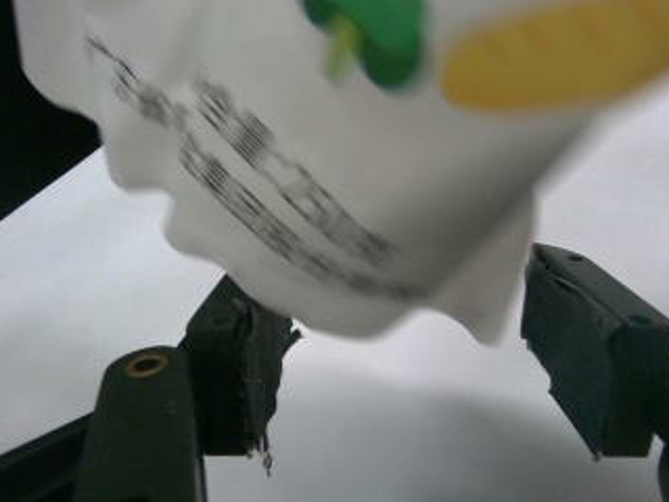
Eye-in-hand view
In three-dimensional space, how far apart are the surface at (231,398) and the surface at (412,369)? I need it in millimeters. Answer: approx. 83 mm
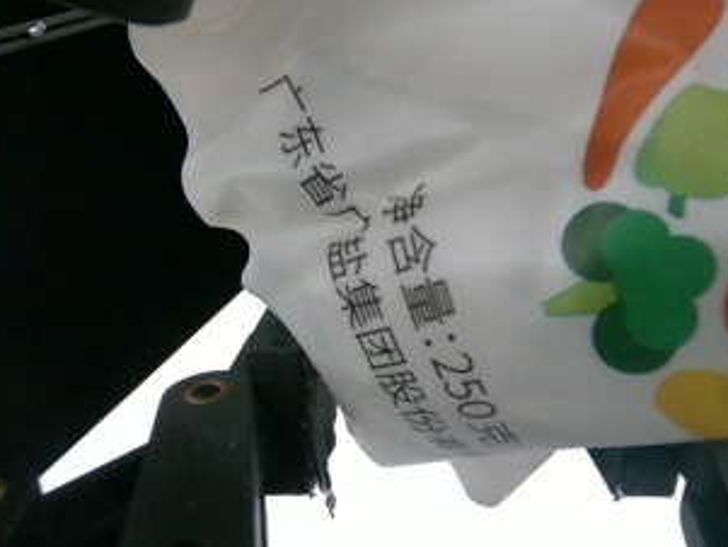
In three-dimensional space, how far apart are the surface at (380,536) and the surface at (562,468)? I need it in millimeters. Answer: approx. 75 mm
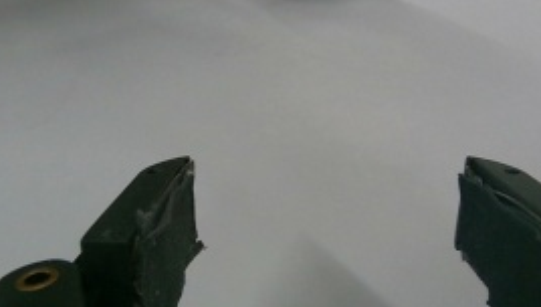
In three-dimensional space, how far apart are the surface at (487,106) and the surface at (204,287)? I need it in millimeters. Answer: approx. 142 mm
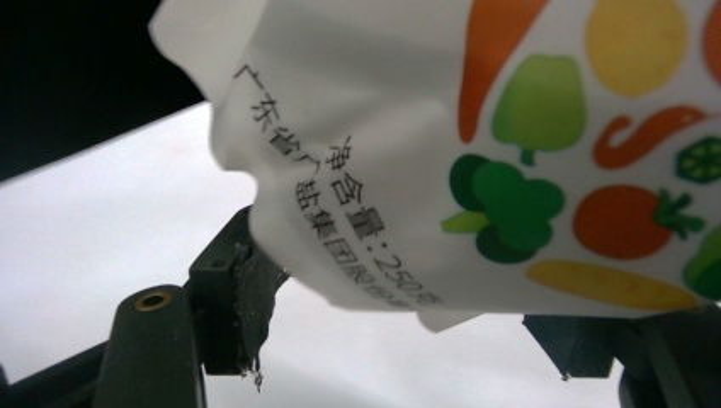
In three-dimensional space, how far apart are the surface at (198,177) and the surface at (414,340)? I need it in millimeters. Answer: approx. 218 mm
